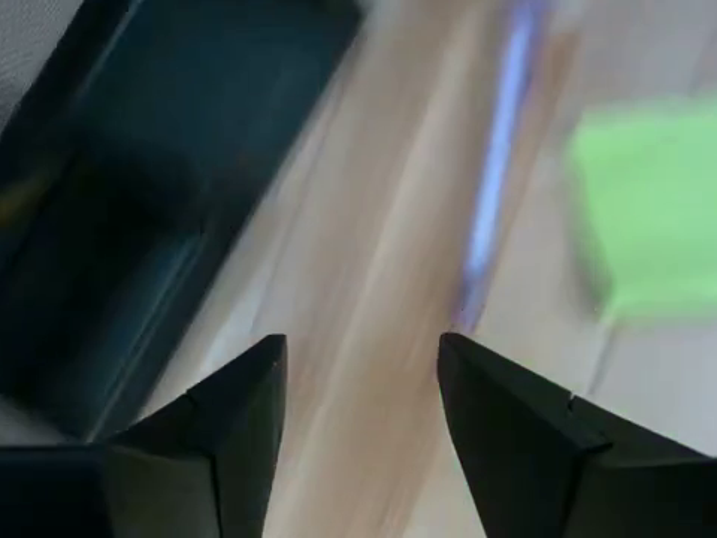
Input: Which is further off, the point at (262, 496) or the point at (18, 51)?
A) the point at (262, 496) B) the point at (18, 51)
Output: B
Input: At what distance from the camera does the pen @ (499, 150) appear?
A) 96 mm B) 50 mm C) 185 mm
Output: C
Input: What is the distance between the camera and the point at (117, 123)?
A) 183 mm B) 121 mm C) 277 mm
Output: A
